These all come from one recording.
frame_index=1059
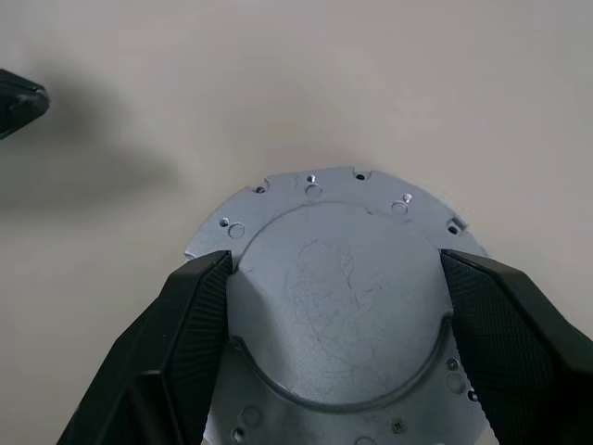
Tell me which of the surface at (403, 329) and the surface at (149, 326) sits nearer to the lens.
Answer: The surface at (149, 326), it seems.
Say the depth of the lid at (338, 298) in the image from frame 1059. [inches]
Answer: Looks like 3.5 inches.
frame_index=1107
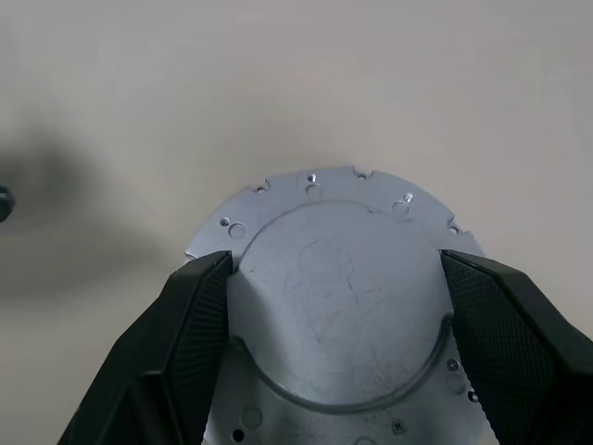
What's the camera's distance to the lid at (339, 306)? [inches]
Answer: It's about 3.4 inches away.
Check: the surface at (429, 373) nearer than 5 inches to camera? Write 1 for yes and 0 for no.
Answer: 1
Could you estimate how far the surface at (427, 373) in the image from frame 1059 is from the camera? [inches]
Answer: Roughly 3.2 inches from the viewpoint.
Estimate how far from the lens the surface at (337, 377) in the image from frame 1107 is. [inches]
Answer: 3.2 inches, roughly.
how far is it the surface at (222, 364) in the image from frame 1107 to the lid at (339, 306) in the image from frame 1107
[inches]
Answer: Around 1.2 inches.
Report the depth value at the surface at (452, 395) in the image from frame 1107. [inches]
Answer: 3.2 inches from the camera.
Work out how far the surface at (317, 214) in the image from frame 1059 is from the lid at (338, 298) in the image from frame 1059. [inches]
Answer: roughly 0.9 inches
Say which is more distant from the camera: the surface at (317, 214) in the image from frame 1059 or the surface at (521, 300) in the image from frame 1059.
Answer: The surface at (317, 214) in the image from frame 1059 is the farther one.
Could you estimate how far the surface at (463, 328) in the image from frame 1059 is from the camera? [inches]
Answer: Somewhere near 3.2 inches.
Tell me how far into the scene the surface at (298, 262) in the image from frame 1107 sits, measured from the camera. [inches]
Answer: Close to 3.7 inches.
